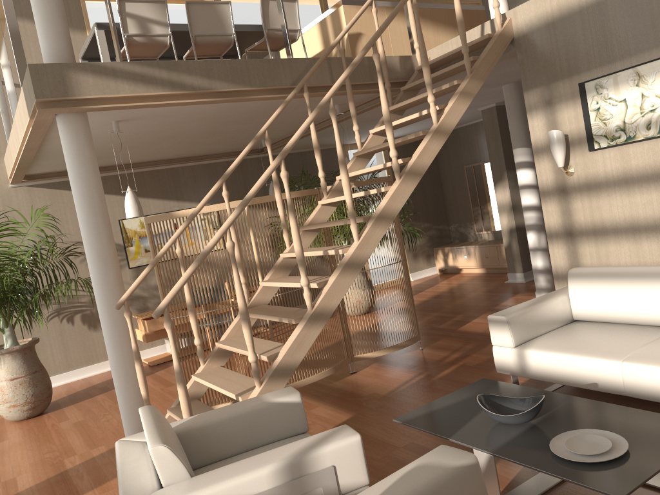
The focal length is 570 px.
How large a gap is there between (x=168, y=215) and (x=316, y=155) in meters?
1.24

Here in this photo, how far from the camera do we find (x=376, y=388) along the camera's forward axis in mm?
4484

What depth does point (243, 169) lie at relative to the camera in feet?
26.7

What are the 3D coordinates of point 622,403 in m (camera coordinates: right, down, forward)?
(1.73, 0.92, 3.37)

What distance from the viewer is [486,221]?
30.9 ft

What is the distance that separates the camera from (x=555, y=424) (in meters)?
2.59

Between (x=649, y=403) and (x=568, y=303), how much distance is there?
819 millimetres

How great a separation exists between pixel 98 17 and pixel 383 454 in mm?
6797

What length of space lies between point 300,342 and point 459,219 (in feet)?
23.3

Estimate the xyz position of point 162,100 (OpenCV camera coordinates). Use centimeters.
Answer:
(-120, -105, 409)

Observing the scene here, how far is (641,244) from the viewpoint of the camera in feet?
12.9

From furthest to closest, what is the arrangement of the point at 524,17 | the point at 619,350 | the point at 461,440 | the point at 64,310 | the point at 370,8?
1. the point at 64,310
2. the point at 370,8
3. the point at 524,17
4. the point at 619,350
5. the point at 461,440

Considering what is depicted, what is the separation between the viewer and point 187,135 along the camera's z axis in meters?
5.99

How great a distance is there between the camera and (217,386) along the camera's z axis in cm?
352

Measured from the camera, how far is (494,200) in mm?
9182

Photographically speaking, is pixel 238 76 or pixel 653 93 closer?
pixel 653 93

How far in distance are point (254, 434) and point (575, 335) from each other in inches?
81.5

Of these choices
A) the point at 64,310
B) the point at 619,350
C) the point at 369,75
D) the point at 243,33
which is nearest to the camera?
the point at 619,350

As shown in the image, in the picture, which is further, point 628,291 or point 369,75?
point 369,75

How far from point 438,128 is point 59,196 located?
4.92m

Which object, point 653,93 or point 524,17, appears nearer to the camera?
point 653,93

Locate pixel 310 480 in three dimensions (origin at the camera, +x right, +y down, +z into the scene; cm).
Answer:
(-7, 86, 211)

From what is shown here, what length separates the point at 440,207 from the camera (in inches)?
396
